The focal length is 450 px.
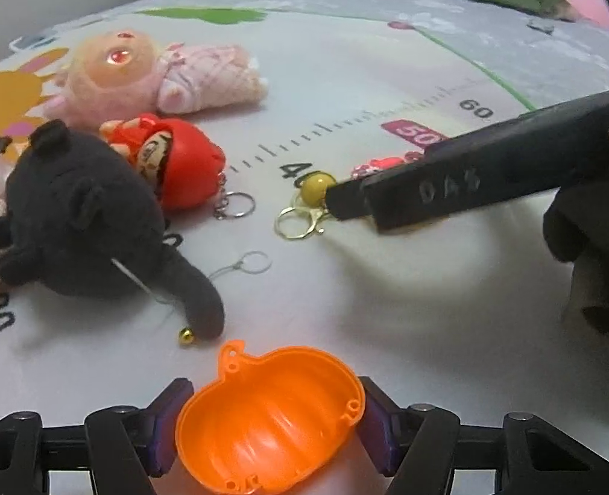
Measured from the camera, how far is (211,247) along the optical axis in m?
0.23

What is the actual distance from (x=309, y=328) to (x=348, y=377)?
66mm

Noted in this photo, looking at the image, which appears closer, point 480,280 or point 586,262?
point 586,262

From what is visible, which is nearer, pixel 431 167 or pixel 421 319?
pixel 431 167

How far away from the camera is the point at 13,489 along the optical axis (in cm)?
5.5

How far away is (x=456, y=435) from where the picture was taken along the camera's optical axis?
8.5 cm

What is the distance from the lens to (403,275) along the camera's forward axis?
215 mm

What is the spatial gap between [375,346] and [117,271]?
0.364 feet

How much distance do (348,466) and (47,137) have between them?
178 millimetres

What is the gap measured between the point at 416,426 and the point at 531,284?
148mm

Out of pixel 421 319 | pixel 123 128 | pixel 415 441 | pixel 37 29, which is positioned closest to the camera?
pixel 415 441

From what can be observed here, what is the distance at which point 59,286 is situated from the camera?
0.555ft

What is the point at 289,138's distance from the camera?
0.32m

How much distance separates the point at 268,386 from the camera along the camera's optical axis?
12.7 cm

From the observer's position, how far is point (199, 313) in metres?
0.18

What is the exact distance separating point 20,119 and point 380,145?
328mm

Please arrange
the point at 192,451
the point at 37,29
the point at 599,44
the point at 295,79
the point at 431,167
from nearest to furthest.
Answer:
the point at 192,451
the point at 431,167
the point at 295,79
the point at 599,44
the point at 37,29

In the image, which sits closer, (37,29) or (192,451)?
(192,451)

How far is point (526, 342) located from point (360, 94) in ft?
0.88

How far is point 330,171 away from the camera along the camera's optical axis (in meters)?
0.28

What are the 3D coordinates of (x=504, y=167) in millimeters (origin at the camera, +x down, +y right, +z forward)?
(-25, 61, 127)

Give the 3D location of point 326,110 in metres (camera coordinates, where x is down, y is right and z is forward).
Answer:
(-0.110, 0.019, 0.352)

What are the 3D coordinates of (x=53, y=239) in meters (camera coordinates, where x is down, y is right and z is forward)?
(-0.005, -0.097, 0.157)
